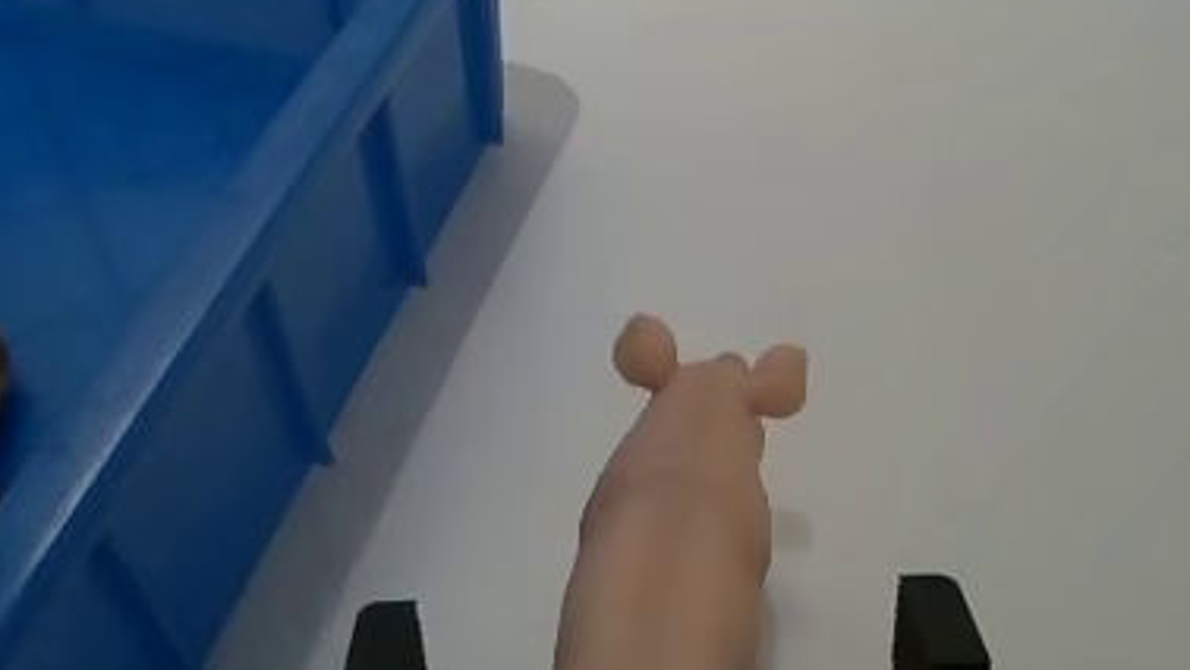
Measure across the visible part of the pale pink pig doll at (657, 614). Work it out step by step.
True size ≈ 2.8 cm
Opposite edges: (565, 599), (767, 633)
Size in pixels = √((767 - 565)² + (633 - 599)²) = 205 px
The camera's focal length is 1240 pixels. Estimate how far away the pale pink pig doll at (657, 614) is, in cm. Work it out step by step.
Depth = focal length × true size / size in pixels = 1240 × 2.8 / 205 = 16.9 cm
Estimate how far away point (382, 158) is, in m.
0.227
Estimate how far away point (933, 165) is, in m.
0.291
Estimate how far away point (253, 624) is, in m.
0.213
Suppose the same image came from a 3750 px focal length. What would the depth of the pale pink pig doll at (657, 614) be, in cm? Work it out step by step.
Depth = focal length × true size / size in pixels = 3750 × 2.8 / 205 = 51.2 cm
